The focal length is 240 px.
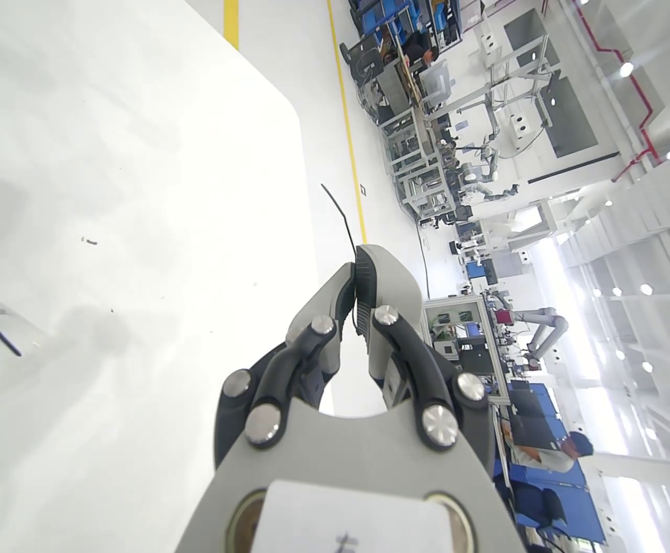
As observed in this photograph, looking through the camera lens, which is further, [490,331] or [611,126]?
[611,126]

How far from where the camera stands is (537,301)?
530.8 centimetres

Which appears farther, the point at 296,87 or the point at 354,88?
the point at 354,88

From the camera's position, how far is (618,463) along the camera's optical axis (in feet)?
12.595

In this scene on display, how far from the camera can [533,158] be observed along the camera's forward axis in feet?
16.301

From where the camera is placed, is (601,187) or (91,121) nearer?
(91,121)

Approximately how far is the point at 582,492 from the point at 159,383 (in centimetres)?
515.1

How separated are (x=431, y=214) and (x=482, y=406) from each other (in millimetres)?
4801

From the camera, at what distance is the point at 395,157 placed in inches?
162.57

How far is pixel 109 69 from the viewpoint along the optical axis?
302 millimetres

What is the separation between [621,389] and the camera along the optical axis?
4230mm

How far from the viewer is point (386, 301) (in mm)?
97

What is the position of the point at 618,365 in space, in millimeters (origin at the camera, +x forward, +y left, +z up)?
(4313, -4878, -1974)

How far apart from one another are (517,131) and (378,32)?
3.261 meters

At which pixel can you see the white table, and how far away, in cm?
(157, 157), 32.9 cm

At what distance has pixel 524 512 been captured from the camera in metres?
2.833

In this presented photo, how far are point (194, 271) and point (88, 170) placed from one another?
6.06 inches

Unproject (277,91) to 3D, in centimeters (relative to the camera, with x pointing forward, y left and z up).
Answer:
(60.3, 20.2, 43.2)

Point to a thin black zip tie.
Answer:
(347, 228)

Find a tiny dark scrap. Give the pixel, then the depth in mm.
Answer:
[90, 241], 252 mm
